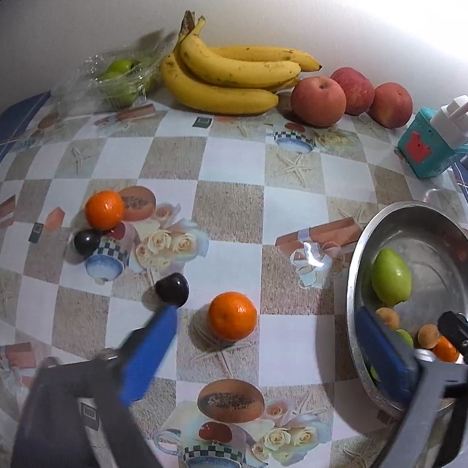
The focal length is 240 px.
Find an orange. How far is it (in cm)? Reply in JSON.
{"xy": [233, 315], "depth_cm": 15.6}
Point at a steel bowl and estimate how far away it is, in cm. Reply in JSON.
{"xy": [449, 273], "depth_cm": 23.2}
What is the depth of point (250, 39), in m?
0.276
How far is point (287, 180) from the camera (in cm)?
24.2
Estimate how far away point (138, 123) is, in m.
0.250
